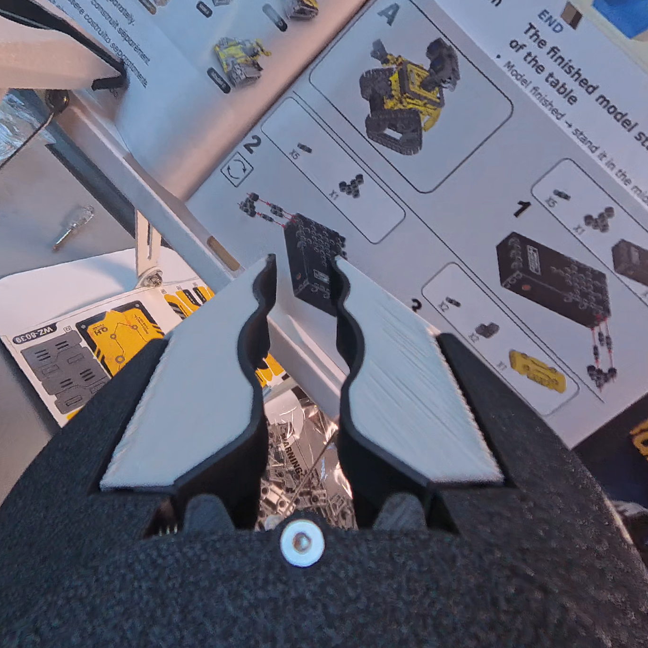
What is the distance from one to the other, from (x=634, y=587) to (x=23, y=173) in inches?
17.07

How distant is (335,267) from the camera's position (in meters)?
0.127

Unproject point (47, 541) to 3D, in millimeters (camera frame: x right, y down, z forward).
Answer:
(-40, 31, 56)

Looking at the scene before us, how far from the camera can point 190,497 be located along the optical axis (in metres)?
0.064

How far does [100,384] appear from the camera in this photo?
10.12 inches

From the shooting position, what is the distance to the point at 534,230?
149 millimetres

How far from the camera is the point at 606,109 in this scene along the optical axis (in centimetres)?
14.3

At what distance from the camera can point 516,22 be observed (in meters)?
0.142

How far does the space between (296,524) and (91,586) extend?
2.6 cm

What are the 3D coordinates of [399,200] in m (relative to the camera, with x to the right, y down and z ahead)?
(0.030, -0.051, 0.152)

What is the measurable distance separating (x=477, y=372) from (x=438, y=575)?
0.046 meters

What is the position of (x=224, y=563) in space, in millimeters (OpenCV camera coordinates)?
(-13, 31, 51)

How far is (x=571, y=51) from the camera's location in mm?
141

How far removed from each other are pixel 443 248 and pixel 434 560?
0.122 metres

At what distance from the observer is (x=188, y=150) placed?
0.496 ft

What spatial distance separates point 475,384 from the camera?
84mm
